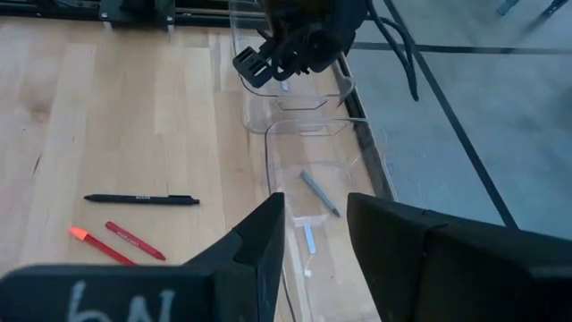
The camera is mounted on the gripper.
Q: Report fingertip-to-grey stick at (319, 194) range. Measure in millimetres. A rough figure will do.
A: Approximately 346 mm.
